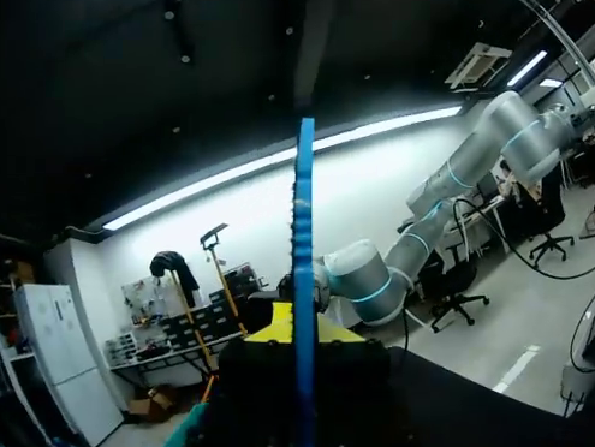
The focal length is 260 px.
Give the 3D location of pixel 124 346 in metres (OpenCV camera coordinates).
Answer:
(-2.212, 1.557, 2.383)

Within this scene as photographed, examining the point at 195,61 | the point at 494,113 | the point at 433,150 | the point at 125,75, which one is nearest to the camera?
the point at 494,113

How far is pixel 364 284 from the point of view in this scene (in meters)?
0.443

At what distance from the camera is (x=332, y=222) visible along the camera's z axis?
3142 mm

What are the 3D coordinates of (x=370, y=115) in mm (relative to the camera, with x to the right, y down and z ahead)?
(1055, -1560, 3330)

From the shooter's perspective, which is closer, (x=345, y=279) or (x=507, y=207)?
(x=345, y=279)

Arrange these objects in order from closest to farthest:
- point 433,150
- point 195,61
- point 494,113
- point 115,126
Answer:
point 494,113 → point 195,61 → point 115,126 → point 433,150

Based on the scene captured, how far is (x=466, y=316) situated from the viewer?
72.60 inches

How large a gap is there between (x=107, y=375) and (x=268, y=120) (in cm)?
387.3

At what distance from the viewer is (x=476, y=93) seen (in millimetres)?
3503

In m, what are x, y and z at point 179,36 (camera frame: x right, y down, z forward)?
(-1.065, -1.683, 1.632)

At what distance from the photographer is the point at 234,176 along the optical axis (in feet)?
9.978

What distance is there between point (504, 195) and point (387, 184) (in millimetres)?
2024

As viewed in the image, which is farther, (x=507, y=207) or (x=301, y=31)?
(x=507, y=207)

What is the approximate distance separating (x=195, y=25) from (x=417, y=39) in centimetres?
289.9

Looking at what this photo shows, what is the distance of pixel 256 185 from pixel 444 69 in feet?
12.021

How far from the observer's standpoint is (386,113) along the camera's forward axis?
3346mm

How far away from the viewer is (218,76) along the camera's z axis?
2.384m

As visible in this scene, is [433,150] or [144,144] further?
[433,150]

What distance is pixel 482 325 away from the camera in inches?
63.55

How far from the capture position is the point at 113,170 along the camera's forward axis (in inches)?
113.18

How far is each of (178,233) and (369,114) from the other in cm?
312.9

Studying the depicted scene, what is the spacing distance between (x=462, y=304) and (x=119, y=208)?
4.190 metres
